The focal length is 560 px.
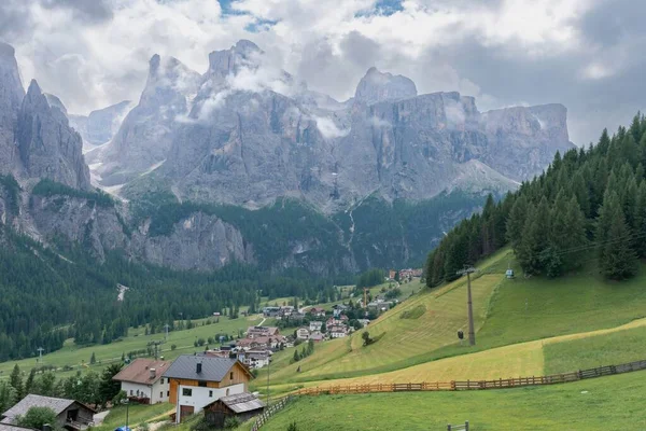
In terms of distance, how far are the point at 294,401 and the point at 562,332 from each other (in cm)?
3513

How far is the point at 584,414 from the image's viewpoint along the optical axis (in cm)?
3694

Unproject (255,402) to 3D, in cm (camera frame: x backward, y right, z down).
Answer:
(-6216, -741, 2057)

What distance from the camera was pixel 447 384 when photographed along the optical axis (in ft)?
176

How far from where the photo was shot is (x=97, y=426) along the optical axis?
251 ft

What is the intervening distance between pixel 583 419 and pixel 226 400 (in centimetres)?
3761

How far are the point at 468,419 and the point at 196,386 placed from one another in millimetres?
43977

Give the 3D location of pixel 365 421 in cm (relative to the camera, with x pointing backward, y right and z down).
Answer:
(-4103, 309, 1499)

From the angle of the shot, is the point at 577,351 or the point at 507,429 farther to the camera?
the point at 577,351

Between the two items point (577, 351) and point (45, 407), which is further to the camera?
point (45, 407)

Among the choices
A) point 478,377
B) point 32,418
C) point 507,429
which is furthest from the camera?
point 32,418

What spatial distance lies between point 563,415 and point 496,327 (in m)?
41.6

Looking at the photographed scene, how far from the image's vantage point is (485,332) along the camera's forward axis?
77.8 meters

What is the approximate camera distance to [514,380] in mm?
50406

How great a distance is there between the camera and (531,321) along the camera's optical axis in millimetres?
76562

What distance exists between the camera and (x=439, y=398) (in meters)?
48.8

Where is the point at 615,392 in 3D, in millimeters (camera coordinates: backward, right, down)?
(-41531, 21511, 13033)

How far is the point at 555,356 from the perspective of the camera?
57.0m

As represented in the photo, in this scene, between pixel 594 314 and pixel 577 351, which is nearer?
pixel 577 351

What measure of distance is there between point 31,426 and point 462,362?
2045 inches

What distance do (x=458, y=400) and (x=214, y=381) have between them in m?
35.9

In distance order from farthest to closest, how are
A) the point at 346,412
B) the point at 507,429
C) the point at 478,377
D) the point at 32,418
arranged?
the point at 32,418, the point at 478,377, the point at 346,412, the point at 507,429

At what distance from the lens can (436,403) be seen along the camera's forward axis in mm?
46438
